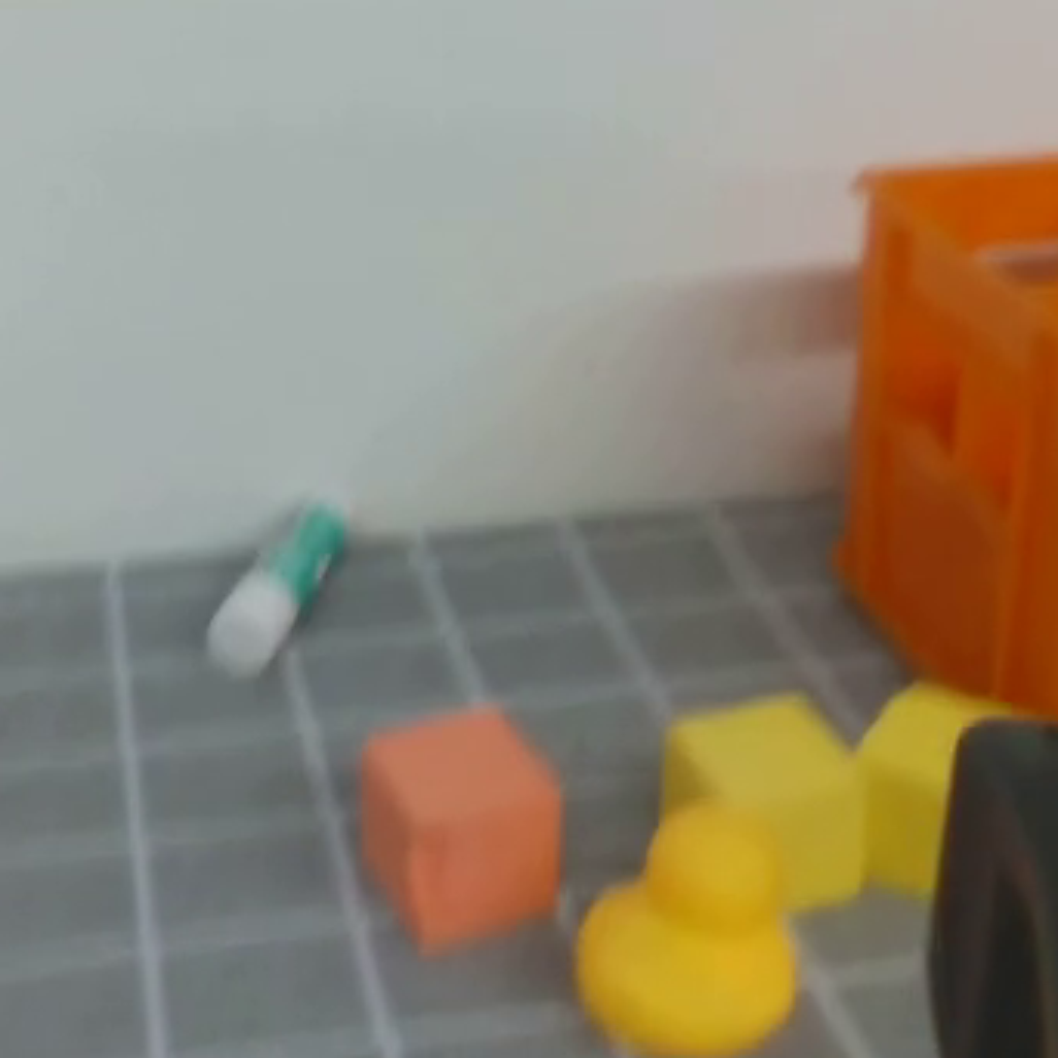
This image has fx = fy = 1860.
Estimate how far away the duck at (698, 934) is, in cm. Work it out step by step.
Real size ≈ 4.5 cm
Edges: (578, 953), (783, 921)
Size in pixels = √((783 - 578)² + (953 - 921)²) = 207 px
Depth = focal length × real size / size in pixels = 1860 × 4.5 / 207 = 40.4 cm
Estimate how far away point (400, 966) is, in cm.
43.2
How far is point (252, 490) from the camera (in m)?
0.599
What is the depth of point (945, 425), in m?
0.512
